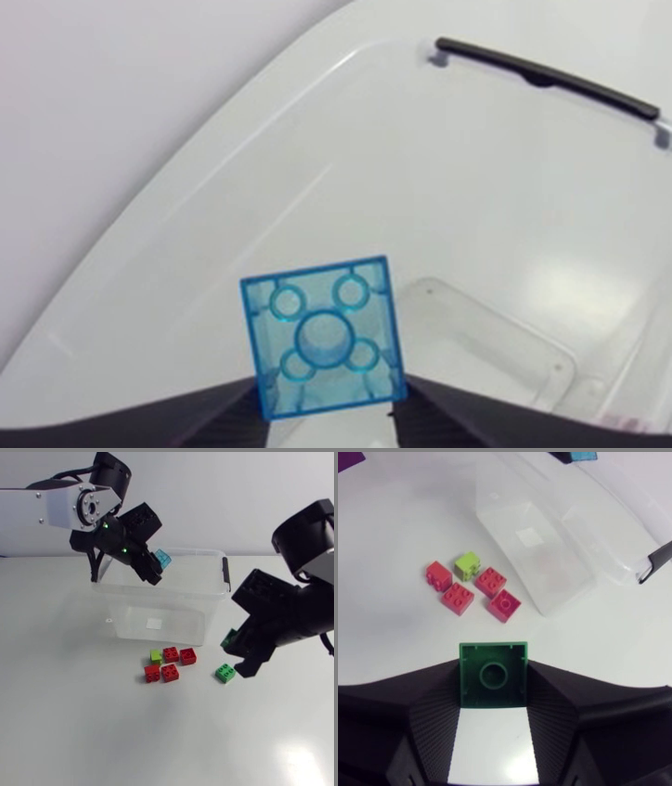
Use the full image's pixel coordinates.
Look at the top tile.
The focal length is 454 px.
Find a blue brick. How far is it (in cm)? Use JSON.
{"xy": [325, 340], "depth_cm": 9.8}
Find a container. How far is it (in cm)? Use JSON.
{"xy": [650, 239], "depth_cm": 29.2}
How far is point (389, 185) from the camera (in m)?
0.39
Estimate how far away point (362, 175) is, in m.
0.41
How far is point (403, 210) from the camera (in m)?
0.37
